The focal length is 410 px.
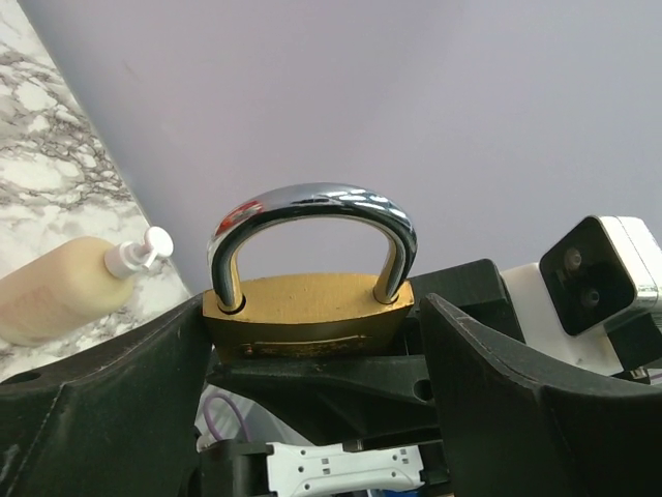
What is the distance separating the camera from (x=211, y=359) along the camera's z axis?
0.153 m

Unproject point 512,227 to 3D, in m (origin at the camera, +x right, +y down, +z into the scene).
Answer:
(0.269, -0.039, 0.606)

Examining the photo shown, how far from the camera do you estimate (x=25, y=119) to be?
506mm

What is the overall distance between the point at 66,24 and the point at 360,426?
0.750 meters

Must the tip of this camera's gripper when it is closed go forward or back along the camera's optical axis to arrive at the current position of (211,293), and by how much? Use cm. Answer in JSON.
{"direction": "back", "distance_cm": 2.0}

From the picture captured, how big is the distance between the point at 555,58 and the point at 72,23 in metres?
0.709

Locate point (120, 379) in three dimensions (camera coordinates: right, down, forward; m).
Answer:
(-0.045, 0.027, 0.085)

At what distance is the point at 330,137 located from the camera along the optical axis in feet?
1.996

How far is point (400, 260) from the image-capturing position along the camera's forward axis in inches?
4.35

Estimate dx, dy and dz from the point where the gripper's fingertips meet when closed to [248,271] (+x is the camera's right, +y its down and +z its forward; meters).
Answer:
(-0.139, 0.013, 0.546)

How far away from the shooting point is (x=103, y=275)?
1.190 ft

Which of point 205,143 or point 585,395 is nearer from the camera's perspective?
point 585,395

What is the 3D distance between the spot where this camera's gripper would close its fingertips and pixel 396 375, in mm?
42

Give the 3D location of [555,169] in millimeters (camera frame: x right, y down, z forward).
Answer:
(316, -120, 571)

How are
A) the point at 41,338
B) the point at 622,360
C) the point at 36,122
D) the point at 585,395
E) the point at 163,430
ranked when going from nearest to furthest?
the point at 585,395 < the point at 163,430 < the point at 622,360 < the point at 41,338 < the point at 36,122

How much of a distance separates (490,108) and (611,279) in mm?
471

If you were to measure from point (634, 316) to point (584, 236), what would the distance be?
36 millimetres

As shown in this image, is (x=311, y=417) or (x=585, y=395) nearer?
(x=585, y=395)

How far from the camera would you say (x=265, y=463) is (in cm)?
42.5

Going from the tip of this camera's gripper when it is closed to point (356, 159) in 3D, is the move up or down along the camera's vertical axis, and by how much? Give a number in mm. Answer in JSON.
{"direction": "up", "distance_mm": 160}

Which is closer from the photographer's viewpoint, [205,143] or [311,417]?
[311,417]

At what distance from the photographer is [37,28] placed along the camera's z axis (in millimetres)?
611

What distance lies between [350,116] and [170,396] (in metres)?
0.546

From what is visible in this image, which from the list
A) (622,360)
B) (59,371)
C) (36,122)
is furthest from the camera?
(36,122)

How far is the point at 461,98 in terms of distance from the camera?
0.563 m

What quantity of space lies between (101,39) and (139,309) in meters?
0.421

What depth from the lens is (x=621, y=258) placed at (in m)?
0.151
